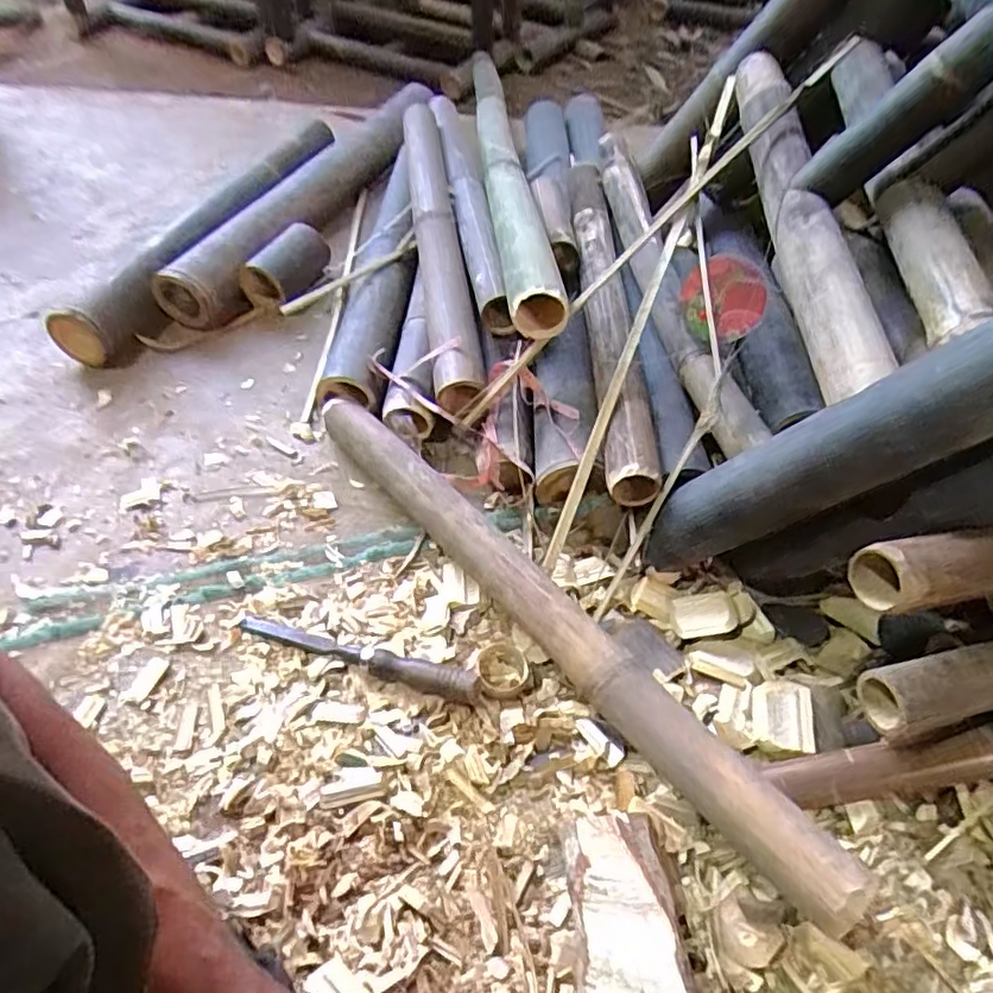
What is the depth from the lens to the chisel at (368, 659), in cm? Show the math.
Opposite edges: (241, 630), (481, 690)
Physical size across the view ≈ 22.2 cm
Size in the image = √((481 − 241)² + (690 − 630)²) = 247 px
Focal length ≈ 660 px
Depth = focal length × physical size / size in the image = 660 × 22.2 / 247 = 59.3 cm
